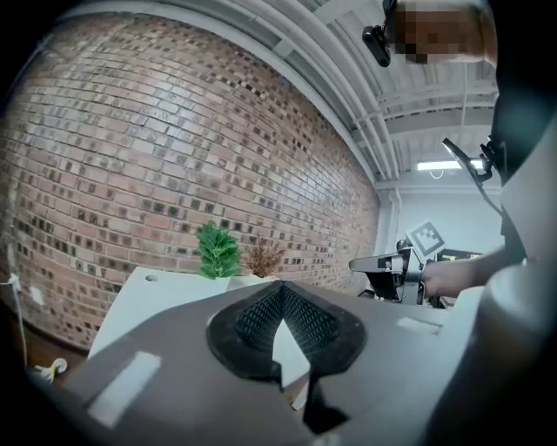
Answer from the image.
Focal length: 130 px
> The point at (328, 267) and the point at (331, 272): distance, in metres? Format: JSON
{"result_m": 0.106}
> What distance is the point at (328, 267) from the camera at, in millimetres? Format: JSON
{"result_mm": 1356}
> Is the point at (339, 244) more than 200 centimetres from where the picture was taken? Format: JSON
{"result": false}
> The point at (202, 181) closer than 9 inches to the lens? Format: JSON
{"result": false}
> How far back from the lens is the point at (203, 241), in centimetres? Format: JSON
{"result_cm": 46.5}
